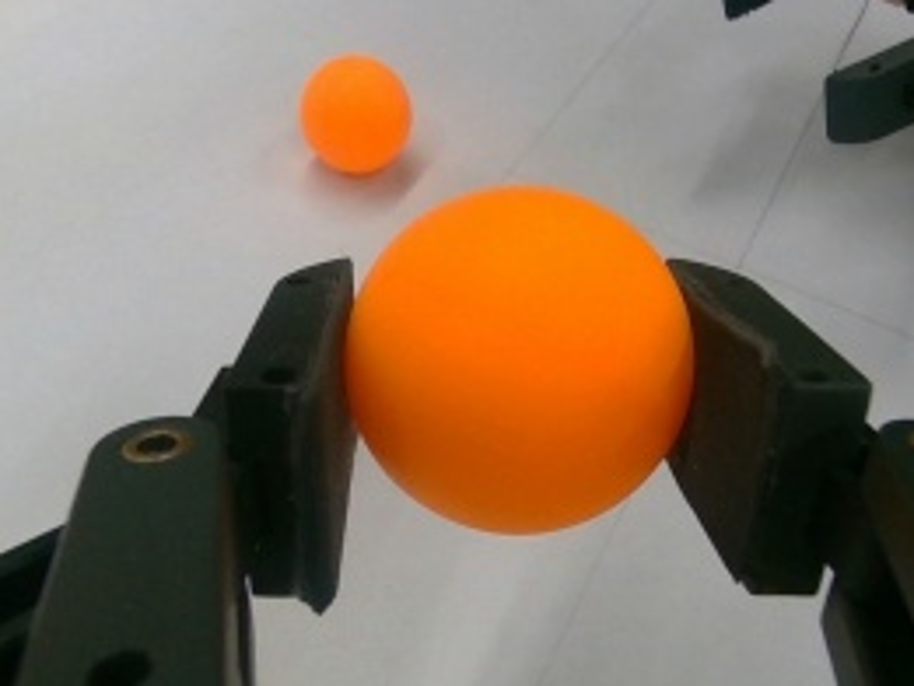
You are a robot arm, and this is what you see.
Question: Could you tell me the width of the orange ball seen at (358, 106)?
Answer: 3.6 centimeters

